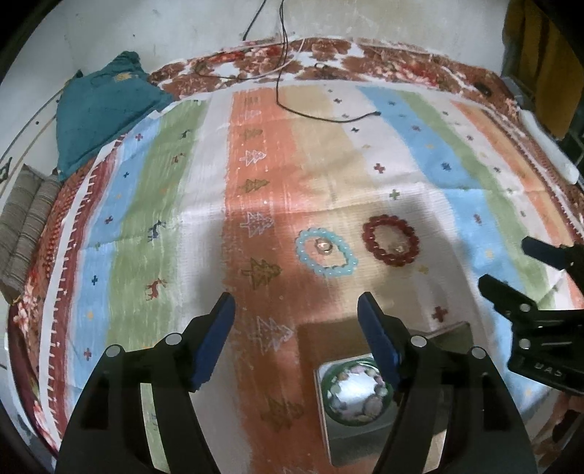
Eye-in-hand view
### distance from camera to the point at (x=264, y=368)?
18.2 cm

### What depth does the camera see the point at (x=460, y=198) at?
27.6 cm

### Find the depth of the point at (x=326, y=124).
37.3 cm

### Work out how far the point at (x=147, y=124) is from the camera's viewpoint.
40.1 cm

